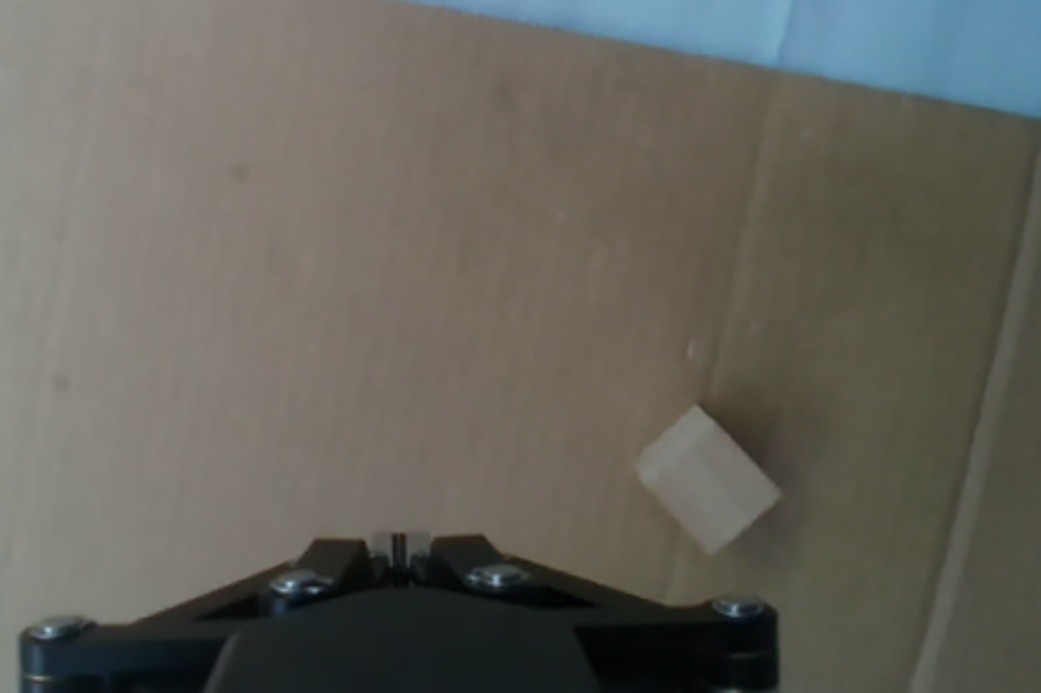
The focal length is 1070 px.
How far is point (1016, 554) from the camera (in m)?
0.35
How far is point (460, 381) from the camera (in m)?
0.35
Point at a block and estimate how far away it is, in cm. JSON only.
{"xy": [703, 478], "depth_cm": 32.9}
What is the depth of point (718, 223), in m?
0.35
